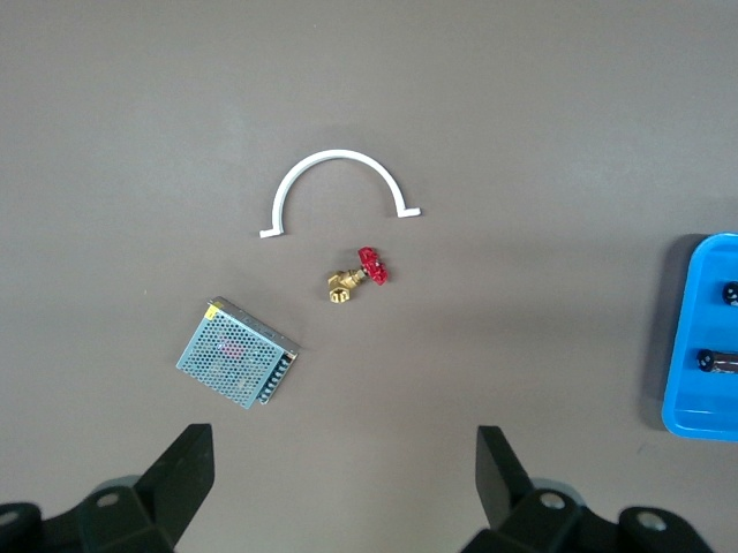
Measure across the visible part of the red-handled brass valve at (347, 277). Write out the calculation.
Physical span ≈ 7.3 cm
Edges: (328, 288), (381, 261)
Span in the image = √((381 − 328)² + (288 − 261)²) = 59 px
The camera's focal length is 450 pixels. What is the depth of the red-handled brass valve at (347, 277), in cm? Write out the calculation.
Depth = focal length × physical span / span in the image = 450 × 7.3 / 59 = 55.7 cm
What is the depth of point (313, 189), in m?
0.56
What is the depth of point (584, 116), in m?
0.54
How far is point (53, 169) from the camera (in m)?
0.57
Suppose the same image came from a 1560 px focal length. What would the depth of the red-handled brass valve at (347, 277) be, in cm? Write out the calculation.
Depth = focal length × physical span / span in the image = 1560 × 7.3 / 59 = 193.0 cm
